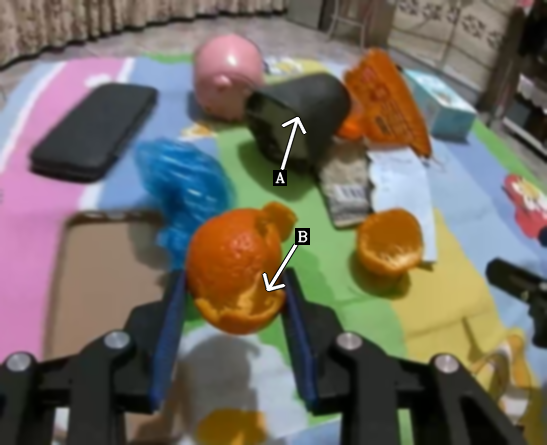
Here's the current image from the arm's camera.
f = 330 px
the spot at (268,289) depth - 10.4 cm
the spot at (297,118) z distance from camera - 23.5 cm
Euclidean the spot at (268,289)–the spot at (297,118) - 16.3 cm
